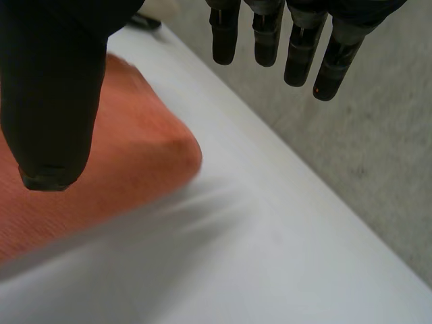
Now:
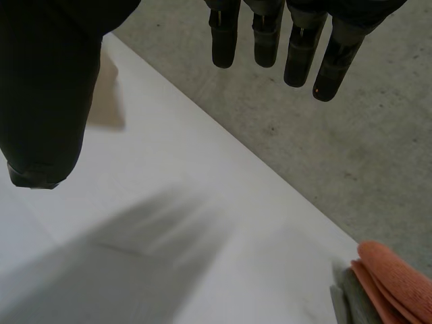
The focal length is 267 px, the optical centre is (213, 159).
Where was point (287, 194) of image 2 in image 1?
[378, 252]
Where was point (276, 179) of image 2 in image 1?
[363, 229]
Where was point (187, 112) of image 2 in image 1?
[270, 146]
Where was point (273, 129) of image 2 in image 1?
[363, 171]
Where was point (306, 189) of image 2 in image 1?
[399, 245]
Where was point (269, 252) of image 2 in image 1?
out of view
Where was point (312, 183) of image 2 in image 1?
[408, 240]
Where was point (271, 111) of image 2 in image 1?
[363, 151]
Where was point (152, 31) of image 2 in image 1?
[236, 55]
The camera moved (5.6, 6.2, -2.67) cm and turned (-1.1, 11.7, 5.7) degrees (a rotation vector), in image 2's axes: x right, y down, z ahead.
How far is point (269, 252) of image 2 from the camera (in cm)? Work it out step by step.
Match in image 1: out of view, so can't triangulate
Estimated depth ≈ 33.7 cm
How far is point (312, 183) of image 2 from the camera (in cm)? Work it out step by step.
Match in image 1: (408, 240)
Lens distortion: small
With the camera's turn undone = (408, 240) rotated by (1.1, -11.7, -5.7) degrees = (339, 211)
Parallax in y = 211 - 183 = 28 px
Pixels from centre = 211 - 159 = 52 px
Depth = (focal length × move down - pixels from centre × move ahead) / parallax = (267 × 6.2 - 52 × (-2.67)) / 28 = (1655.4 - (-138.84)) / 28 = 1794.24 / 28 = 64.1 cm
